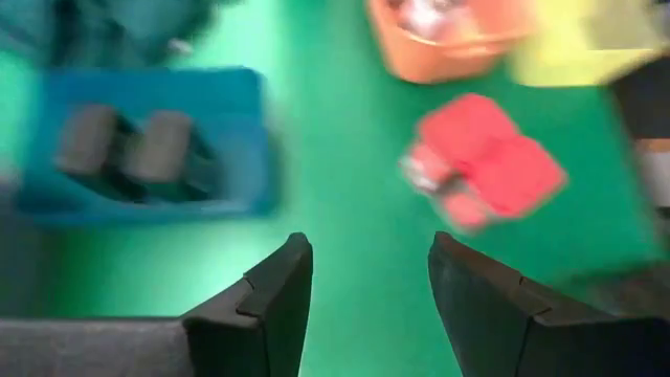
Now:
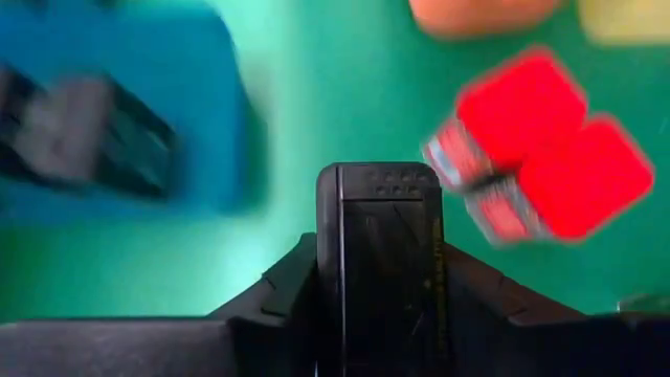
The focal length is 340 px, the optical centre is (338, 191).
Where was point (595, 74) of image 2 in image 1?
[522, 110]
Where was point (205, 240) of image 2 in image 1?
[242, 232]
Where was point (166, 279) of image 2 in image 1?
[213, 262]
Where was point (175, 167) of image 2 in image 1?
[218, 179]
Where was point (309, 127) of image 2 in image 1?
[317, 149]
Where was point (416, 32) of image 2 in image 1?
[393, 82]
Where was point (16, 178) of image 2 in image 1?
[121, 181]
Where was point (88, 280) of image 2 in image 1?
[152, 264]
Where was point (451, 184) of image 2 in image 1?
[423, 188]
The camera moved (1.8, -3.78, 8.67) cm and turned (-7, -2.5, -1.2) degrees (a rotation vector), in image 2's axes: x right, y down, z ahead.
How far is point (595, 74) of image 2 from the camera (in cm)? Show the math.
Match in image 1: (522, 110)
Lens distortion: small
Without the rotation = (522, 110) rotated by (7, 2.5, 1.2) degrees = (551, 66)
Shift in x = 551 − 595 = -44 px
Pixels from centre = 551 − 338 = 213 px
Depth = (focal length × move right − pixels from centre × move ahead) / shift = (340 × 1.8 − 213 × 8.67) / (-44) = (612 − 1846.71) / (-44) = -1234.71 / (-44) = 28.1 cm
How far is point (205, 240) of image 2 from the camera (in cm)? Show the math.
Match in image 1: (242, 232)
Lens distortion: small
Without the rotation = (242, 232) rotated by (7, 2.5, 1.2) degrees = (258, 188)
Shift in x = 258 − 205 = 53 px
Pixels from centre = 258 − 338 = -80 px
Depth = (focal length × move right − pixels from centre × move ahead) / shift = (340 × 1.8 − (-80) × 8.67) / 53 = (612 − (-693.6)) / 53 = 1305.6 / 53 = 24.6 cm
